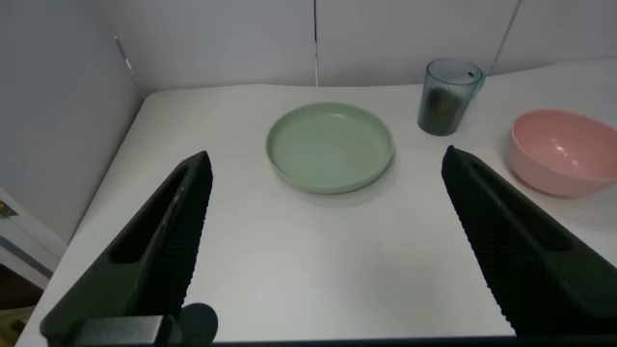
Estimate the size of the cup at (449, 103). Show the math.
Real span: about 12.9 cm
Edges: (445, 134), (457, 58)
Span in pixels = sqrt((457 - 445)^2 + (134 - 58)^2) = 77 px
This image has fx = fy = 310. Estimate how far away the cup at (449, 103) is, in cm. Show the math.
Depth = focal length * real span / span in pixels = 310 * 12.9 / 77 = 51.9 cm
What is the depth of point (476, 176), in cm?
9.7
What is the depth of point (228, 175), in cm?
50.8
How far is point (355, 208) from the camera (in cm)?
44.8
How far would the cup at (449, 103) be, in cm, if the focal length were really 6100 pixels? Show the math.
Depth = focal length * real span / span in pixels = 6100 * 12.9 / 77 = 1021.9 cm
